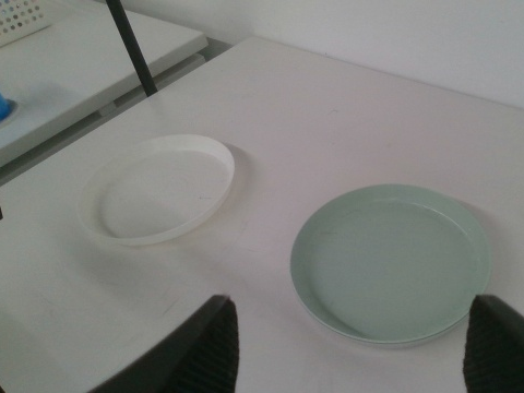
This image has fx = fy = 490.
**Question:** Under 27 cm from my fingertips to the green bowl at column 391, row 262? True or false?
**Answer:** False.

